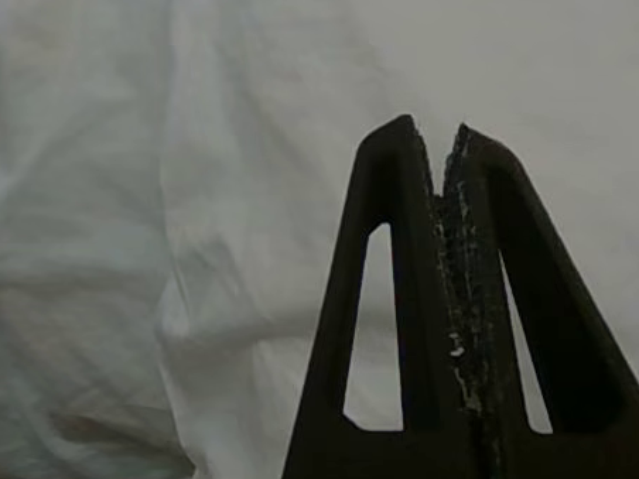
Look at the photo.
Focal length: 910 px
Tell me the distance from the viewpoint to the spot at pixel (221, 269). No need to be exact. 0.38 meters
Would the spot at pixel (228, 202) be more than 0.18 meters from the camera in this shot? (yes/no) yes
Guess how far the spot at pixel (231, 276) is from the lens. No need to be exact. 0.38 meters
Let me know the depth of the spot at pixel (209, 361). No need to be exact. 0.39 meters
Camera distance of the spot at pixel (197, 139)? No need to be exact. 0.38 meters
If you stretched a string from the spot at pixel (139, 385) straight to the spot at pixel (221, 269), how long would it be? No need to be exact. 0.12 meters
